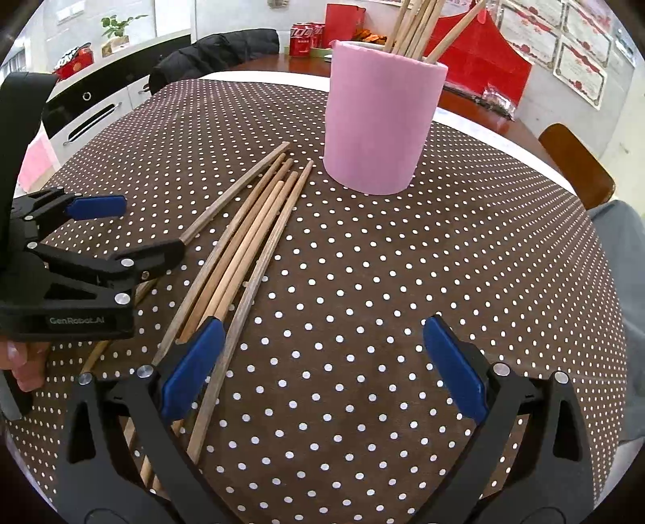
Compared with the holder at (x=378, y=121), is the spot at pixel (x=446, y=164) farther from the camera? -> Yes.
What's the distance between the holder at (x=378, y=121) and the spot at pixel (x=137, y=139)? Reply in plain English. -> The direct distance between the holder at (x=378, y=121) and the spot at pixel (x=137, y=139) works out to 0.303 m.
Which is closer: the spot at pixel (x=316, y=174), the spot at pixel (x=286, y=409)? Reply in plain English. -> Comparing the spot at pixel (x=316, y=174) and the spot at pixel (x=286, y=409), the smaller distance from the camera belongs to the spot at pixel (x=286, y=409).
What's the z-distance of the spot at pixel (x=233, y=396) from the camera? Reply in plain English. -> The spot at pixel (x=233, y=396) sits 0.100 m from the camera.
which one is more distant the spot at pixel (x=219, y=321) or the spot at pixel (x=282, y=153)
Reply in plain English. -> Between the spot at pixel (x=219, y=321) and the spot at pixel (x=282, y=153), the object deeper in the scene is the spot at pixel (x=282, y=153).
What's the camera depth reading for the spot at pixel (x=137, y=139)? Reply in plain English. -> Looking through the camera, the spot at pixel (x=137, y=139) is about 0.236 m away.
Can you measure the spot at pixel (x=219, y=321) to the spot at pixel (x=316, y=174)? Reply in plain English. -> distance from the spot at pixel (x=219, y=321) to the spot at pixel (x=316, y=174) is roughly 0.145 m
